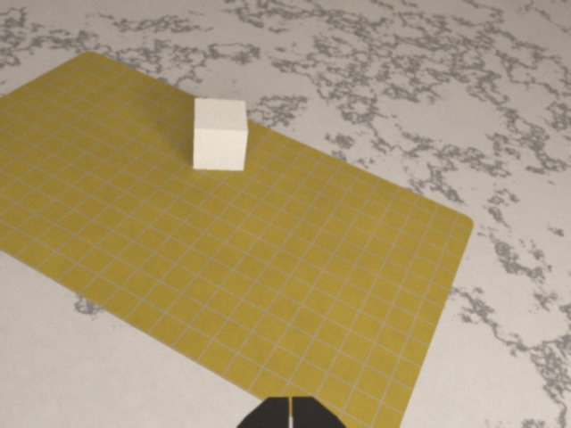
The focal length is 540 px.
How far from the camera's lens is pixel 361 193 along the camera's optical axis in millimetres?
392

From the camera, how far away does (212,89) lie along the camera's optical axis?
18.04 inches

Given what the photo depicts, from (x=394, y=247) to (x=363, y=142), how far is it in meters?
0.113

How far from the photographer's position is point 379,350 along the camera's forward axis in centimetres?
30.2

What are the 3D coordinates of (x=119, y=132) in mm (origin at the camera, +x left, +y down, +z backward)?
(124, -61, -400)

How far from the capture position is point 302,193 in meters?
0.383

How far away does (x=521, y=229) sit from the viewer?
0.391 metres

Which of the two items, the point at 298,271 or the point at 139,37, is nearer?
the point at 298,271

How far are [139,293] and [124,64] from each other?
0.799 feet

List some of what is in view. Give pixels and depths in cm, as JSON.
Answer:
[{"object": "cube", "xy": [219, 134], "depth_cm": 36.5}]

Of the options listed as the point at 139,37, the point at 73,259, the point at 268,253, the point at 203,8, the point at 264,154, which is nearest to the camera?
the point at 73,259

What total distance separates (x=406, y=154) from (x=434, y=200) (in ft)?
0.172

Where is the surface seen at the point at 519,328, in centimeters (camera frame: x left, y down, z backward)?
(-14.3, 7.0, -32.8)

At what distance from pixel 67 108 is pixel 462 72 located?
0.376 m

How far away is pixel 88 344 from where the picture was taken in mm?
280

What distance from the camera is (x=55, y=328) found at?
0.283 m

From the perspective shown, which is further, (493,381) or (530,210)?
(530,210)

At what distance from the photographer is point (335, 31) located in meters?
0.566
